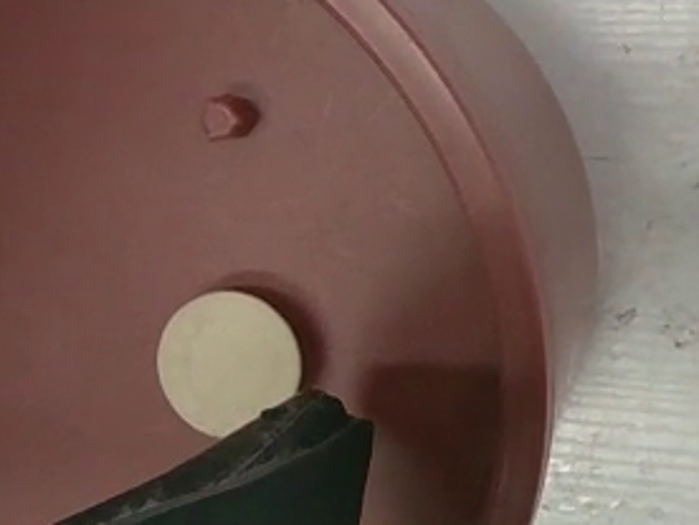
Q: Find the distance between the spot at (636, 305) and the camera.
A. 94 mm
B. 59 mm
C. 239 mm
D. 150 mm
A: C
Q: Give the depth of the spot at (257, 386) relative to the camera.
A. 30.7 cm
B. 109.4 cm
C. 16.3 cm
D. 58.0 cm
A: C
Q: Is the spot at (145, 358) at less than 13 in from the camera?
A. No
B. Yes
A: B
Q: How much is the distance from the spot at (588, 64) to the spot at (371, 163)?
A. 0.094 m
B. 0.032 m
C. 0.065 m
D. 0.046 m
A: A
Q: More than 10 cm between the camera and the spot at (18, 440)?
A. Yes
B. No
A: A
